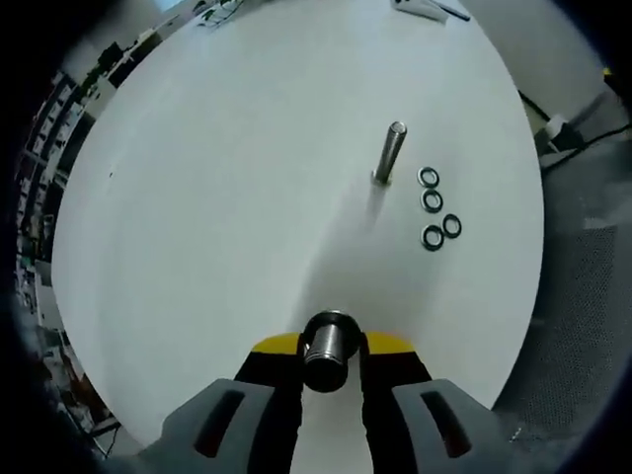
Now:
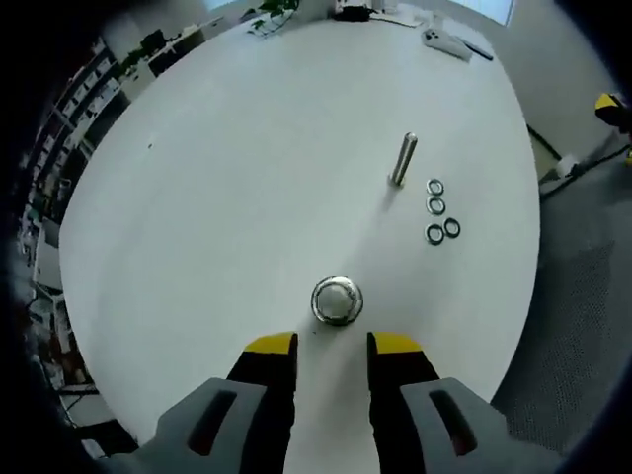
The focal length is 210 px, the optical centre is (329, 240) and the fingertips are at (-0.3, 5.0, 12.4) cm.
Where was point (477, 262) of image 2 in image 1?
[480, 261]
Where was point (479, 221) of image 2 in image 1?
[479, 216]
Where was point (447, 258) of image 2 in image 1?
[448, 262]
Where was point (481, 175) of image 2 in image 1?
[477, 156]
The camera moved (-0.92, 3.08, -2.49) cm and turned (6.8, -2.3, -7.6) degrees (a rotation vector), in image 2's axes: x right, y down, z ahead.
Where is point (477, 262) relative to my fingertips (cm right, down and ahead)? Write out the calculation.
Match in image 1: (480, 261)
Lens distortion: too large to triangulate
Depth ≈ 15.9 cm
Right of the camera ≈ 13.8 cm
Down from the camera ≈ 2.0 cm
From the fingertips = (right, down, depth) - fingertips = (13.8, 2.0, 15.9) - (-0.3, 5.0, 12.4) = (14.1, -3.0, 3.5) cm
Between the fingers? no
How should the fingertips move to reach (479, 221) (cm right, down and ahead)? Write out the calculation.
Match in image 1: (479, 216)
Lens distortion: noticeable, but triangulation still works here
With the camera's turn undone = (479, 216) rotated by (-6.8, 2.3, 7.6) degrees = (492, 262)
Disparity in y = 262 - 221 = 41 px
Pixels from centre = 262 - 240 = 22 px
Depth = (focal length · move down - pixels from centre · move ahead) / disparity = (210 · 3.08 - 22 · (-2.49)) / 41 = (646.8 - (-54.78)) / 41 = 701.58 / 41 = 17.1 cm
Right of the camera ≈ 15.1 cm
Down from the camera ≈ -1.9 cm
From the fingertips = (right, down, depth) - fingertips = (15.1, -1.9, 17.1) - (-0.3, 5.0, 12.4) = (15.4, -6.9, 4.7) cm
Between the fingers? no
